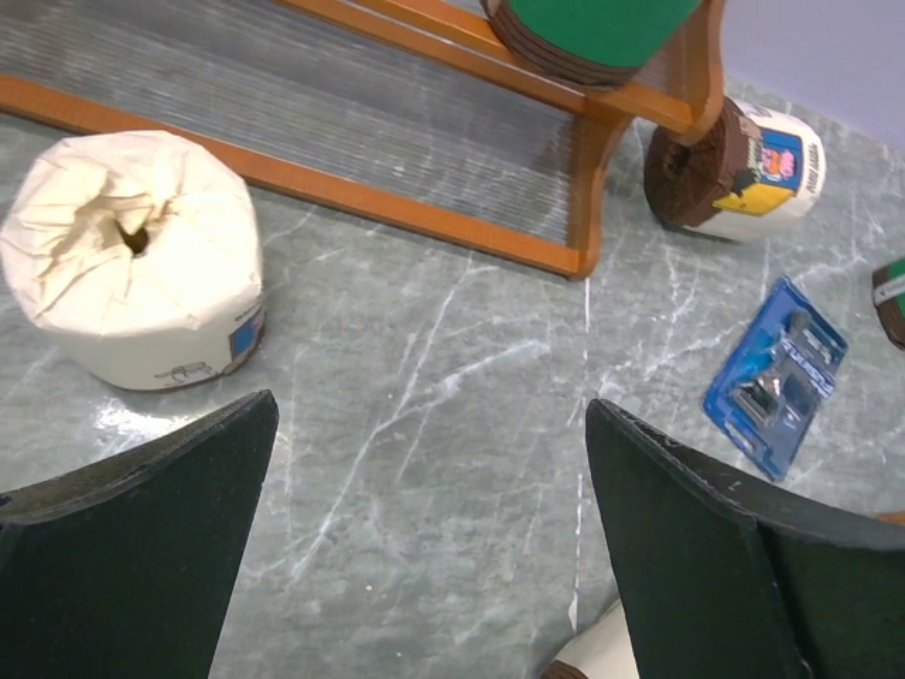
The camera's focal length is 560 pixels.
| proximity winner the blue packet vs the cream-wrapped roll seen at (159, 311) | the cream-wrapped roll |
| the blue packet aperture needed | 97 millimetres |
